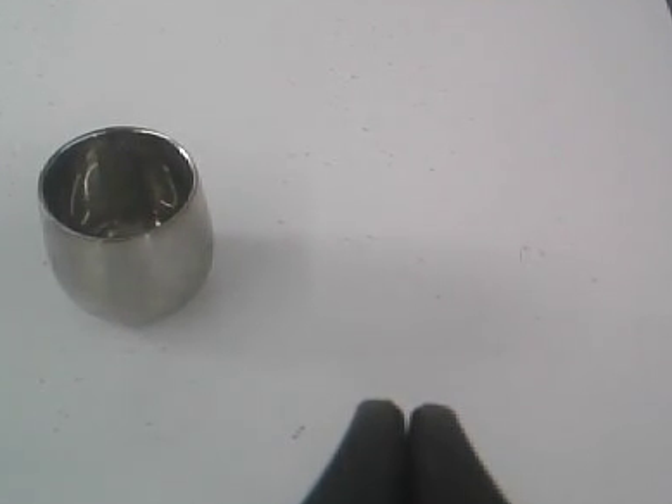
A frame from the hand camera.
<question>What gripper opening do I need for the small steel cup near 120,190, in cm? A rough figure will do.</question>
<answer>Maybe 7 centimetres.</answer>
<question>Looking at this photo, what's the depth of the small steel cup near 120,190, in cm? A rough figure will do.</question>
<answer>It's 41 centimetres away.</answer>
